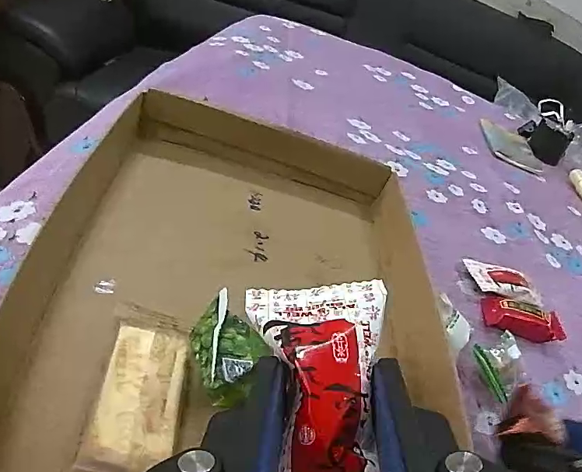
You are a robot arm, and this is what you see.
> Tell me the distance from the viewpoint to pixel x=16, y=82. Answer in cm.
112.5 cm or so.
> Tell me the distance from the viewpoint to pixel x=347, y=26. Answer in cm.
144.5 cm or so.
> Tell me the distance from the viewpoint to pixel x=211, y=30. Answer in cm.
142.3 cm or so.
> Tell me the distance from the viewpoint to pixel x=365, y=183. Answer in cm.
36.9 cm or so.
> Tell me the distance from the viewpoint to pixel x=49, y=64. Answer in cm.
109.5 cm or so.
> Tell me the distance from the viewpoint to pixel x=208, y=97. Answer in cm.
43.2 cm or so.
